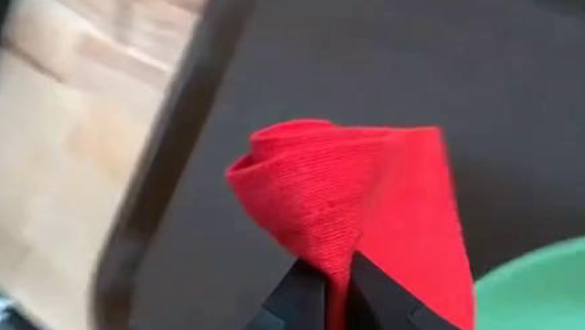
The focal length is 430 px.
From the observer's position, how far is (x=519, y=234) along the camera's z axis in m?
0.215

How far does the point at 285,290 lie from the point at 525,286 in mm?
157

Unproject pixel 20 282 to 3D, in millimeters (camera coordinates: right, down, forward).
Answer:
(-225, 97, 342)

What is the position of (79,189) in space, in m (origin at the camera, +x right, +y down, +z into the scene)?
(-0.163, 0.019, 0.324)

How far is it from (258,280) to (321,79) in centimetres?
12.8

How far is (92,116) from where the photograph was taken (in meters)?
0.322

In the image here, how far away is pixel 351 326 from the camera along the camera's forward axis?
0.080 m

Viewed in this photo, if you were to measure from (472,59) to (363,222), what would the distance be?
166mm

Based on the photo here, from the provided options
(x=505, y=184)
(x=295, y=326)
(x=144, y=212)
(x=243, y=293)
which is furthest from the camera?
(x=144, y=212)

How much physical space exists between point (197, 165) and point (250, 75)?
0.069 meters

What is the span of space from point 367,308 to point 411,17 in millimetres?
204

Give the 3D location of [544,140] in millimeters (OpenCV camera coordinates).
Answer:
(124, -12, 213)

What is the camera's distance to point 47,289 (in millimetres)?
331

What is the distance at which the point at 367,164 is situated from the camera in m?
0.095

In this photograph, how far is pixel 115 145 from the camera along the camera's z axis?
1.027 ft

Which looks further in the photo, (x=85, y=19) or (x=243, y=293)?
(x=85, y=19)

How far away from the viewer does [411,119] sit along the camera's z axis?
237mm

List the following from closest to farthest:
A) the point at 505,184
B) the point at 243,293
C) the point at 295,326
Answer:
the point at 295,326 < the point at 505,184 < the point at 243,293

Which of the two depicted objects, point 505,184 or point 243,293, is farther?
point 243,293

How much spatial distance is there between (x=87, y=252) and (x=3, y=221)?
3.80 inches

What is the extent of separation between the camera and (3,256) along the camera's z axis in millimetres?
351

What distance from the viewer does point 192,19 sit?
11.56 inches

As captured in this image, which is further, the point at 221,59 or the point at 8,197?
the point at 8,197
